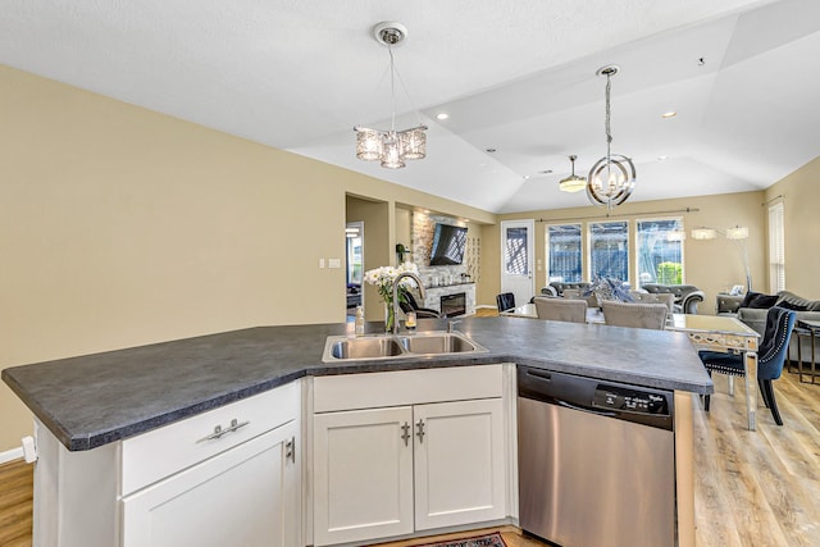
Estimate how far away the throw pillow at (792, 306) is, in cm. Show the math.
Edge pixels: (777, 302), (808, 310)
Physical span: about 39.5 cm
Apparent span = sqrt((808 - 777)^2 + (310 - 302)^2) = 32 px
Focal length: about 360 px
Distance = focal length * physical span / apparent span = 360 * 39.5 / 32 = 444.4 cm
